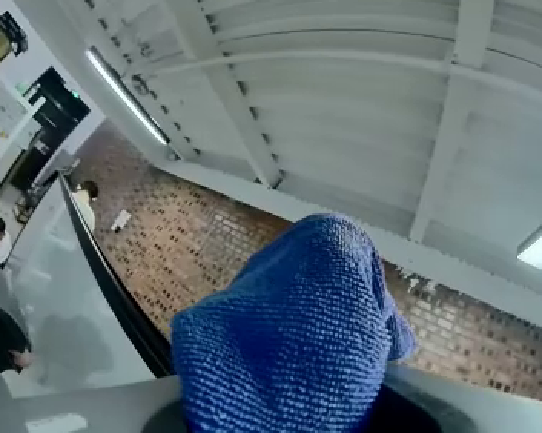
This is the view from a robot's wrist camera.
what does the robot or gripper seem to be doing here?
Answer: Apparently holding up a blue cloth
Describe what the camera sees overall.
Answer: A blue textured cloth is bunched up at the bottom center, right in front of the camera. Behind it are a brick wall and a white ceiling with beams and lights, seen at a tilt. On the left there's a pale, glossy surface with a dark edge, and parts of a few people are visible.
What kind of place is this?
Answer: It's an indoor room with a brick wall and a white beamed ceiling.
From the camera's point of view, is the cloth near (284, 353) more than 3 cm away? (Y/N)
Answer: Y.
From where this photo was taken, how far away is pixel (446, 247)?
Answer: Roughly 140 cm.
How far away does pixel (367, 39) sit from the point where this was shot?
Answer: Roughly 87 cm.
